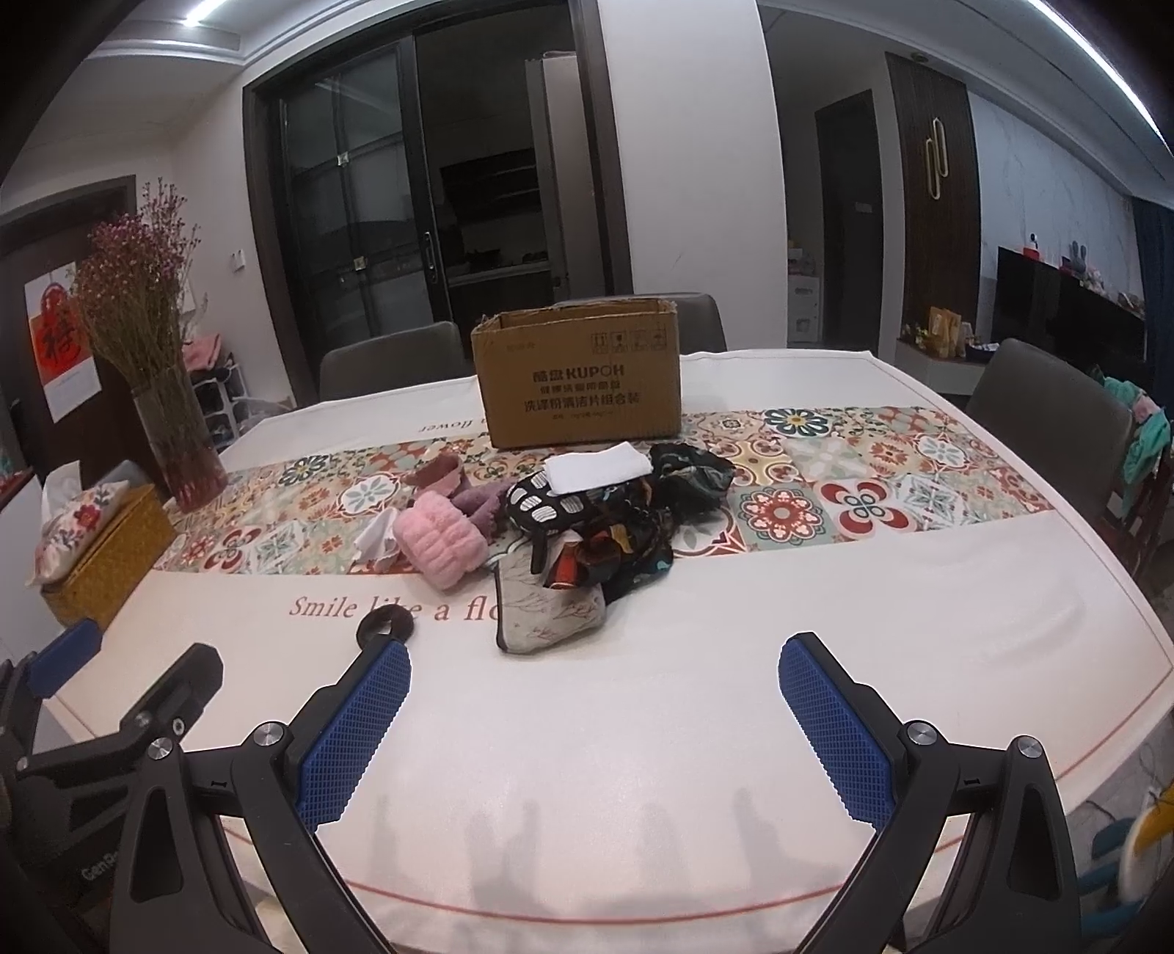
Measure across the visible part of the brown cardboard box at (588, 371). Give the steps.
True span ≈ 22.8 cm
Edges: (479, 380), (679, 365)
Apparent span = √((679 − 479)² + (380 − 365)²) = 201 px
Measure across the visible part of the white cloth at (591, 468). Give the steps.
True span ≈ 8.3 cm
Edges: (547, 477), (647, 457)
Apparent span = √((647 − 547)² + (477 − 457)²) = 102 px
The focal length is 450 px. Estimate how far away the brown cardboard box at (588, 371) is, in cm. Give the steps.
Depth = focal length × true span ÷ apparent span = 450 × 22.8 ÷ 201 = 51.0 cm
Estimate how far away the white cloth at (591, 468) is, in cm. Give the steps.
Depth = focal length × true span ÷ apparent span = 450 × 8.3 ÷ 102 = 36.6 cm
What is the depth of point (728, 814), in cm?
18.9
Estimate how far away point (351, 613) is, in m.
0.340
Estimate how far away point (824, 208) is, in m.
2.697
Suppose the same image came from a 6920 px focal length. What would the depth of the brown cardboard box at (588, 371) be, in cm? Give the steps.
Depth = focal length × true span ÷ apparent span = 6920 × 22.8 ÷ 201 = 785.0 cm
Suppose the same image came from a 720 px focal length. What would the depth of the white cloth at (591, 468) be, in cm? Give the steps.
Depth = focal length × true span ÷ apparent span = 720 × 8.3 ÷ 102 = 58.6 cm
